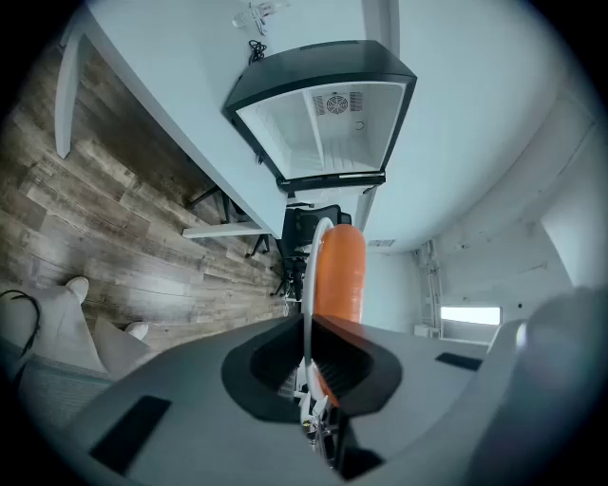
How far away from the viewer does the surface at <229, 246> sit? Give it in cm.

It's 128.0 cm away.

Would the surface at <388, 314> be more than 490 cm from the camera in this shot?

nope

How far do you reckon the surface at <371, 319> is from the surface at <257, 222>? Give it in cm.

It comes to 310.5 cm.

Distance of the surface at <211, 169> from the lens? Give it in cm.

Approximately 29.7 cm.

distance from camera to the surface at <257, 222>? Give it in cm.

That's 54.1 cm.

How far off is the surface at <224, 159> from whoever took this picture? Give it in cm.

Maybe 31.7 cm.

